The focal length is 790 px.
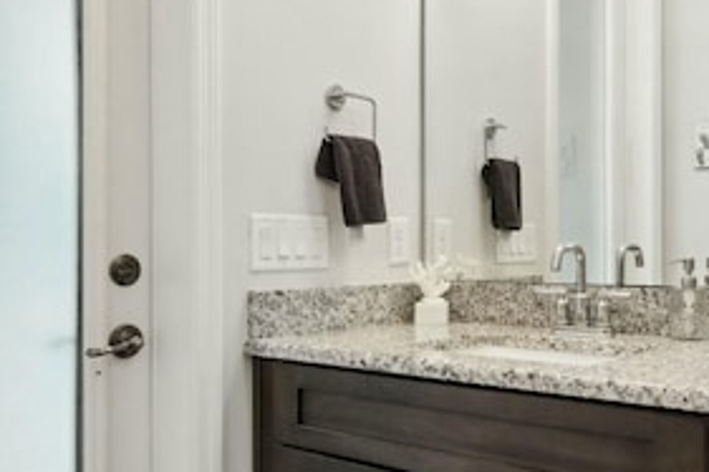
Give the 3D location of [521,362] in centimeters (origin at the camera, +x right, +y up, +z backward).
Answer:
(31, -24, -143)

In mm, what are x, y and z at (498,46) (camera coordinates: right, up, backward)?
(372, 484, -1996)

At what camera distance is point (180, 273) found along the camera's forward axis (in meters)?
1.66

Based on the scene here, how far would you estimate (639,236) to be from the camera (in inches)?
65.8

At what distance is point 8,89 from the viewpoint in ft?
5.10

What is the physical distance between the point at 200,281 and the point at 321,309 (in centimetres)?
32

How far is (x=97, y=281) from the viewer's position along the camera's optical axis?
5.42 feet

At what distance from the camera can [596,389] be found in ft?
3.70

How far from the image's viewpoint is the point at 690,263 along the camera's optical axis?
5.16 feet

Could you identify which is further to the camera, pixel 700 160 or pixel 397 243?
pixel 397 243

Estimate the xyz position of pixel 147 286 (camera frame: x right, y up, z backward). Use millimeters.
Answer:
(-409, -105, -1720)

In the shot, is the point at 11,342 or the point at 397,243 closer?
the point at 11,342

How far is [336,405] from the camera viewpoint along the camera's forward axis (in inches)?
61.2

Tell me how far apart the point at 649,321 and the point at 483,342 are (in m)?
0.37

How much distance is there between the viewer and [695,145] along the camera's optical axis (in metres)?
1.58

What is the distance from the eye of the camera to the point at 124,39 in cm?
170

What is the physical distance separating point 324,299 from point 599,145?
0.73 metres

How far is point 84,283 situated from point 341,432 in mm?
572

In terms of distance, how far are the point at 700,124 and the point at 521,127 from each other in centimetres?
50

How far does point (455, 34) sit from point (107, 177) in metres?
0.94
